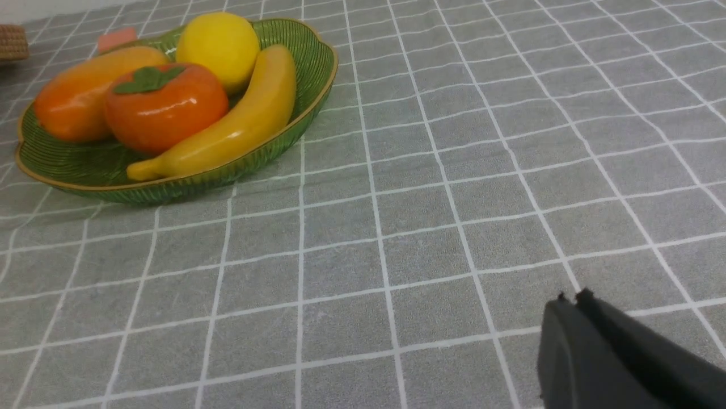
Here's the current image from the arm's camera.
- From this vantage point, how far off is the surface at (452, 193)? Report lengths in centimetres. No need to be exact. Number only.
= 32
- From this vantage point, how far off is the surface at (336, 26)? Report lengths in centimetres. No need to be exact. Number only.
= 54
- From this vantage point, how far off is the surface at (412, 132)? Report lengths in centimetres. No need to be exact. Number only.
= 38
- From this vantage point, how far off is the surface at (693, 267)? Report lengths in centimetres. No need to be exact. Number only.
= 26
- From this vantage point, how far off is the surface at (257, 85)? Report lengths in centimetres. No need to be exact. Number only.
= 38
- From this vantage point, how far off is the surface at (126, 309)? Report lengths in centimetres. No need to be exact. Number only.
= 29
